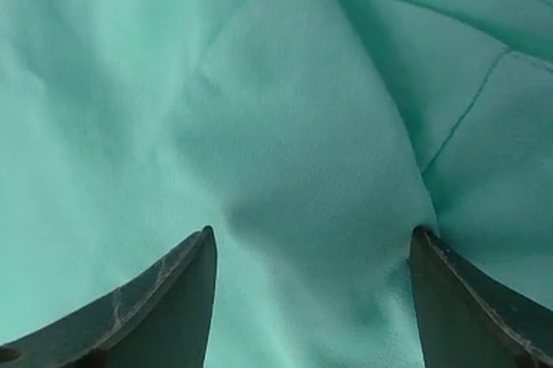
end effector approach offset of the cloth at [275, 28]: 43mm
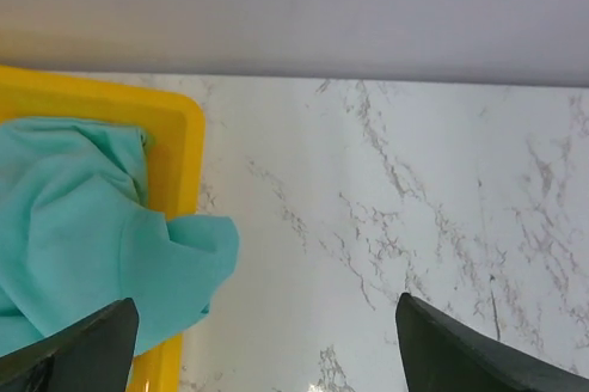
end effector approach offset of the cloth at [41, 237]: 106mm
